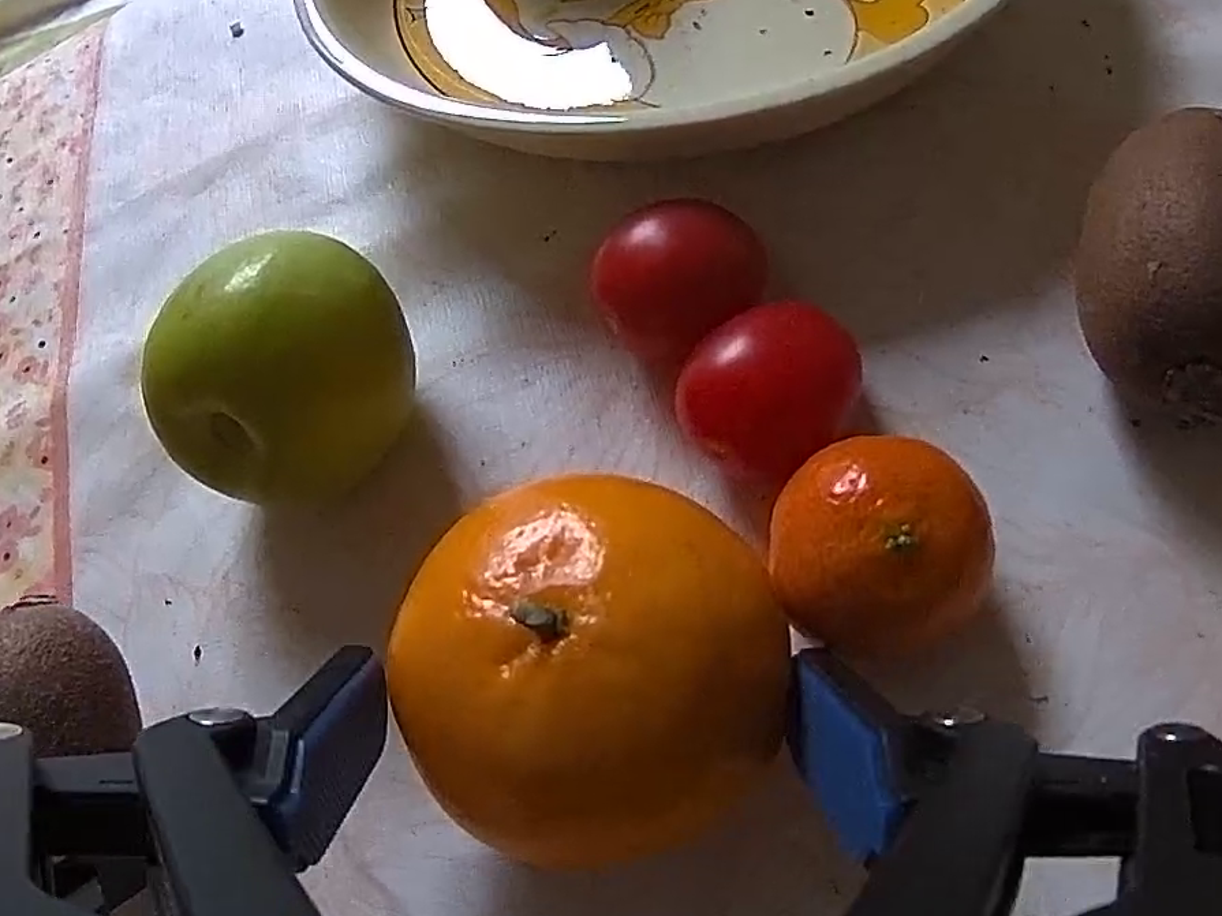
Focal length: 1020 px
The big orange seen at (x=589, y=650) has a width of 2.0 inches.
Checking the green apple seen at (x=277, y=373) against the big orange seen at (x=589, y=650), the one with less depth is the big orange.
